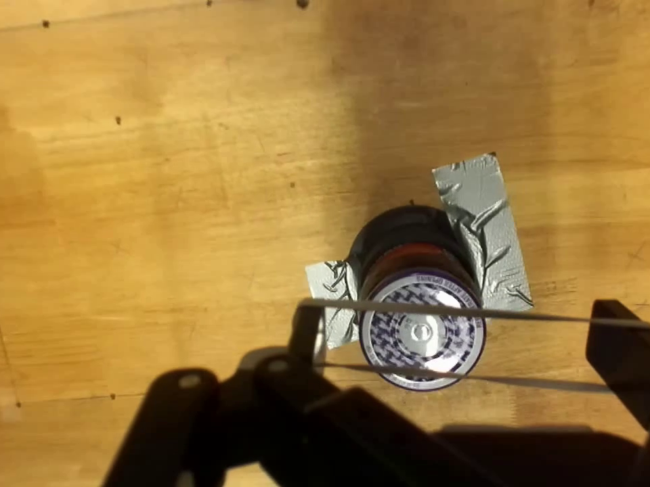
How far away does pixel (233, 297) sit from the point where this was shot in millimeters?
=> 412 mm
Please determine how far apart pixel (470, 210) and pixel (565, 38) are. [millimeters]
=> 135 mm
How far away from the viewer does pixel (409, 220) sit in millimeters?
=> 349 mm
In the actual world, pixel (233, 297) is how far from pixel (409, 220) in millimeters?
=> 160 mm
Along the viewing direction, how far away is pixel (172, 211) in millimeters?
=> 405 mm
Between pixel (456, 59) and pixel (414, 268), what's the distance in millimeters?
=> 182 mm
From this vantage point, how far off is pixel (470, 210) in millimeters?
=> 366 mm
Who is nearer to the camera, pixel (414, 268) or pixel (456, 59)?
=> Pixel (414, 268)
